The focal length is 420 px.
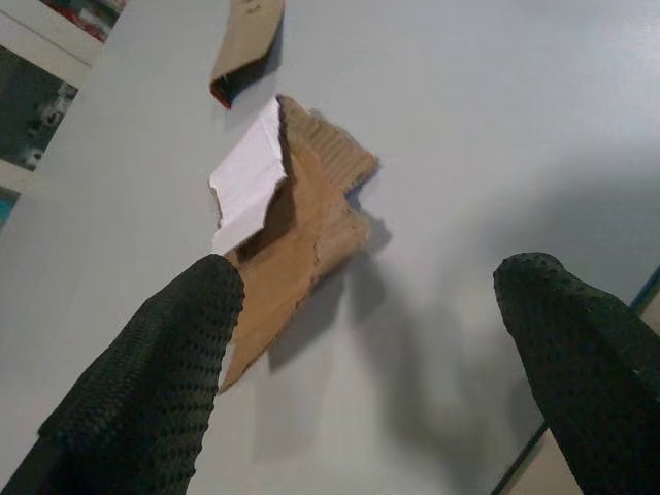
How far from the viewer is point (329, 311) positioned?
0.16m

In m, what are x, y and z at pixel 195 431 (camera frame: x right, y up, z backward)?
(-0.024, -0.033, -0.074)

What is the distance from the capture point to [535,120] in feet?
0.45

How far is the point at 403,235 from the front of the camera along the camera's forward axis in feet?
0.51

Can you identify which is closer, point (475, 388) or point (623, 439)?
point (623, 439)

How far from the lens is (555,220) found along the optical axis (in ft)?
0.40

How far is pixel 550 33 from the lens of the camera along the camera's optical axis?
5.64 inches

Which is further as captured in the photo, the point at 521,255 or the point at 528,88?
the point at 528,88

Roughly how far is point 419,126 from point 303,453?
13.2 centimetres

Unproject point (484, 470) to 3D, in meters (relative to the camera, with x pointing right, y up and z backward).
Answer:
(0.041, -0.060, -0.111)

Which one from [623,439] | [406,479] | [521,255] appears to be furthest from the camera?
[406,479]

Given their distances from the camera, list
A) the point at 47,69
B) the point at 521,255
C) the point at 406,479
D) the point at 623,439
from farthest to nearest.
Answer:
the point at 47,69, the point at 406,479, the point at 521,255, the point at 623,439

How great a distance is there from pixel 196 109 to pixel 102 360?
27.7 cm

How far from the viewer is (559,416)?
72mm

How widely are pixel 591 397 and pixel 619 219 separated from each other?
0.07m

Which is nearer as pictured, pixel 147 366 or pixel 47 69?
pixel 147 366

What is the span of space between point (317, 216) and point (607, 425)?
133 millimetres

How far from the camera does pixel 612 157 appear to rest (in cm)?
11.8

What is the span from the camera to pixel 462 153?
150mm

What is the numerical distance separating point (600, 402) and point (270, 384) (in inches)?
5.15

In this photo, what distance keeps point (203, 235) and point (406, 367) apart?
15.3 cm

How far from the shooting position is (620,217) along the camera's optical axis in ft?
0.37

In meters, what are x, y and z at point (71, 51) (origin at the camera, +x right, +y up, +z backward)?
(-0.574, 0.429, -0.914)
